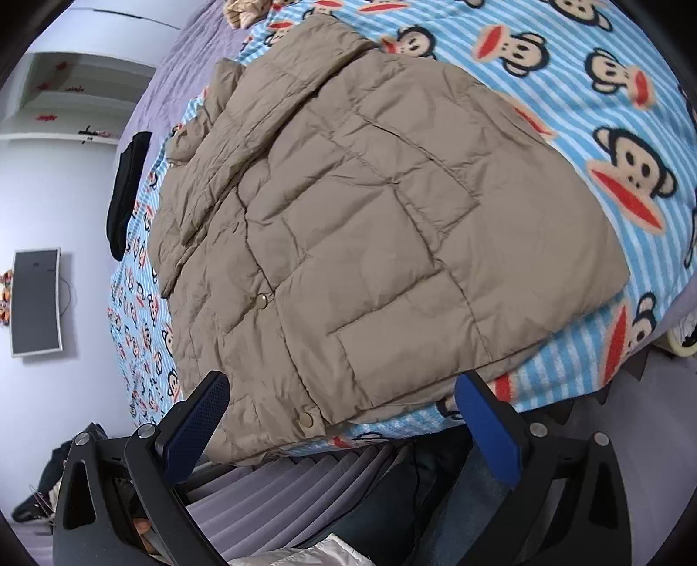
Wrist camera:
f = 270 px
Input: Estimate depth: pixel (418,148).
Output: 17.7cm
Input: Pixel (502,392) and the black garment at (124,196): how much farther off is the second one?
Output: 49.4cm
Input: Distance of the hem at (307,419) from the lens?
Output: 21.9cm
Input: Looking at this photo, what's the depth of pixel (413,218)?
Output: 18.2cm
Input: Between the hem at (307,419) and the black garment at (124,196), how far is it?
Output: 95.7cm
Input: In terms of depth, which comes first from the camera: pixel (519,285) or pixel (205,291)?
Output: pixel (519,285)
Input: i need the depth for pixel (305,262)
Output: 23.5cm
Input: Please compute the straight-line distance between pixel (418,148) and pixel (221,452).
Output: 45.5cm
